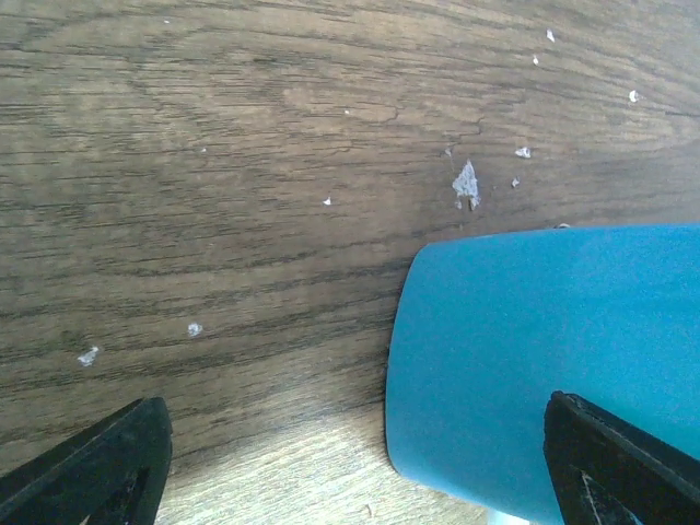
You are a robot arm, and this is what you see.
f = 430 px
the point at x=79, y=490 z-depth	6.5 cm
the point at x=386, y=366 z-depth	15.1 cm
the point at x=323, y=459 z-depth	13.6 cm
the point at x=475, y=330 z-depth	12.2 cm
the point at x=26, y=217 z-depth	10.6 cm
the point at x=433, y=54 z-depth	18.1 cm
